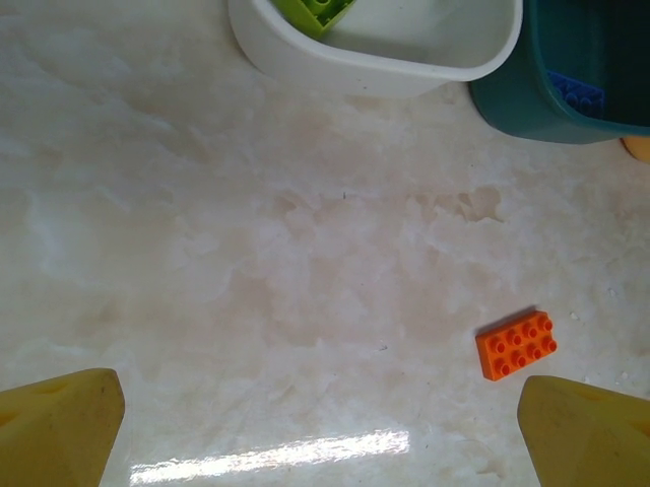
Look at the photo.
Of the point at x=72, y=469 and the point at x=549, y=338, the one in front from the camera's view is the point at x=72, y=469.
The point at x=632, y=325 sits 35 centimeters from the camera.
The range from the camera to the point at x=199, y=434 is 21 centimeters.
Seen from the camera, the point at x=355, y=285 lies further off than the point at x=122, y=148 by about 5 centimeters.
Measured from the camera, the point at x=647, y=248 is 36 centimeters away.
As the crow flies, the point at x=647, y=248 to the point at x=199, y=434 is 40 centimeters.
